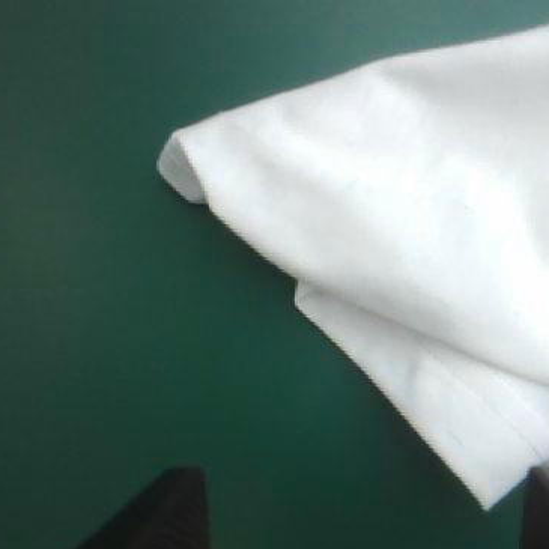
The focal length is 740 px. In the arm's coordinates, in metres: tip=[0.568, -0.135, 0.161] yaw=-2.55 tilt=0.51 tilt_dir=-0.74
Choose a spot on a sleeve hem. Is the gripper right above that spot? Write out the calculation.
Sleeve hem: at (489, 435)
Going straight down, the gripper lands at: (406, 482)
Error right in the image ~ 0.020 m
Error up in the image ~ 0.012 m
Image right, in the arm's axes = (cos(yaw), sin(yaw)) = (cos(-2.55), sin(-2.55)) = (-0.830, -0.558)
Image up, in the arm's axes = (-sin(yaw), cos(yaw)) = (0.558, -0.830)
Move = error right * image right + error up * image up = 0.020 * (-0.830, -0.558) + 0.012 * (0.558, -0.830) = (-0.010, -0.021) m
Target = tip + move = (0.568, -0.135) + (-0.010, -0.021) = (0.558, -0.156) m
Distance to move = sqrt((-0.010)**2 + (-0.021)**2) = 0.023 m
Lined up (within 0.02 m)? 0.023 >= 0.02, so no
